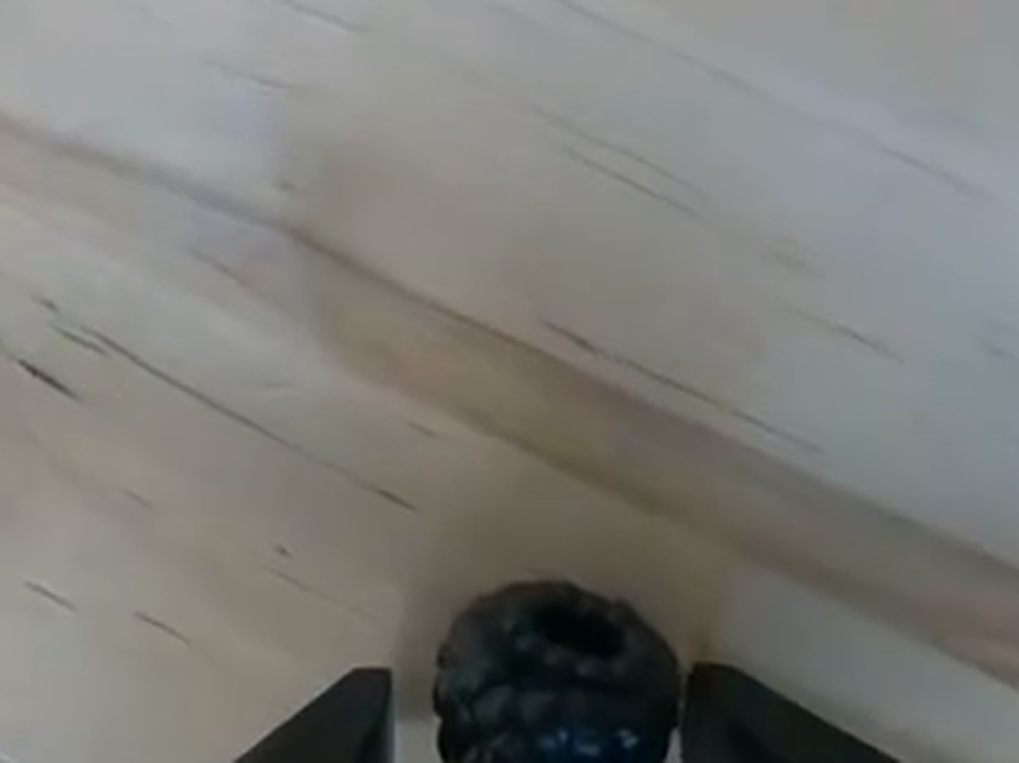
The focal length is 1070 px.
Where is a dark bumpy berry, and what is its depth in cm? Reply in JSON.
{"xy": [553, 721], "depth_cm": 9.5}
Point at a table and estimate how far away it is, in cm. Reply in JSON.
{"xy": [64, 337], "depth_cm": 10.2}
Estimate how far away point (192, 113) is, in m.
0.098
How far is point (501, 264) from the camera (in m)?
0.098
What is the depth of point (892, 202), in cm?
9.5
